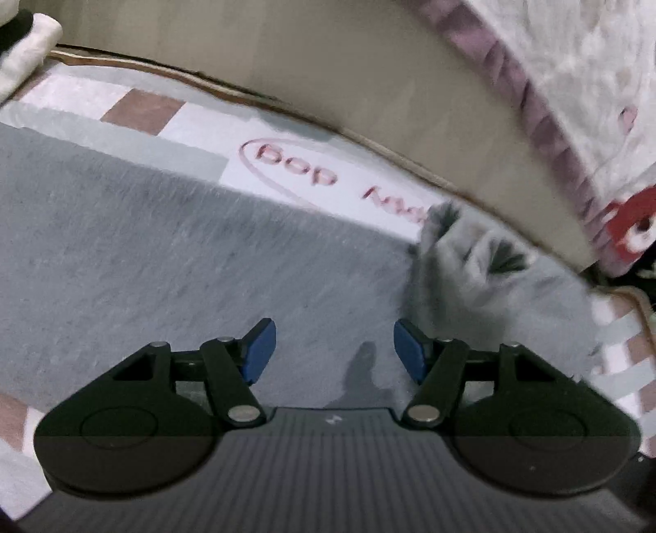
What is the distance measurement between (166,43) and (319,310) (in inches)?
13.93

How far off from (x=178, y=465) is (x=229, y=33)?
369 millimetres

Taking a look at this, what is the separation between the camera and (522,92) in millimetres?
267

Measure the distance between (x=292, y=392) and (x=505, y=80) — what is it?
1.216 ft

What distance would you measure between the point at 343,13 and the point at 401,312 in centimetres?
29.6

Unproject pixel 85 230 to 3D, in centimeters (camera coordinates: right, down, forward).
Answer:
(-17.0, -2.2, 15.7)

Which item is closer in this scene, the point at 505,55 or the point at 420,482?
the point at 420,482

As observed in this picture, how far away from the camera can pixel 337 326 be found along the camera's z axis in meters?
0.21

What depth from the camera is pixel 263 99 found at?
0.32m

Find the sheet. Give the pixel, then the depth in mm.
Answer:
[328, 181], 306 mm

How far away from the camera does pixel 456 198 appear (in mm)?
415

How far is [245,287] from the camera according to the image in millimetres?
195

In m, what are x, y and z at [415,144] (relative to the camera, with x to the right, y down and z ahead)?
(0.101, -0.149, 0.354)

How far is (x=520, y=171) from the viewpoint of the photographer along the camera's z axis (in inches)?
14.04

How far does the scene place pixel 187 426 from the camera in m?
0.05

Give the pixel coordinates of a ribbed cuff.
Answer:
(480, 254)

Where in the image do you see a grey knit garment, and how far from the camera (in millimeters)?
(172, 263), 178 millimeters

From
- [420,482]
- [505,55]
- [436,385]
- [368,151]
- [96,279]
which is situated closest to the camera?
[420,482]

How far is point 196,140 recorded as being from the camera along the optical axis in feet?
0.85

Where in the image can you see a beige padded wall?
(369,74)

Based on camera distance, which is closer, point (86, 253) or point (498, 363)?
point (498, 363)
